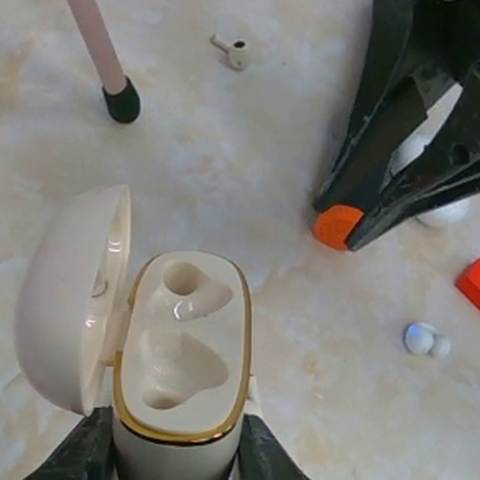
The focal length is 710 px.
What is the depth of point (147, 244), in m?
0.401
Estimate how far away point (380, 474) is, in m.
0.390
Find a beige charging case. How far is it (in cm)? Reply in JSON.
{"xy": [163, 331], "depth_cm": 12.5}
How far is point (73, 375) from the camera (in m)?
0.109
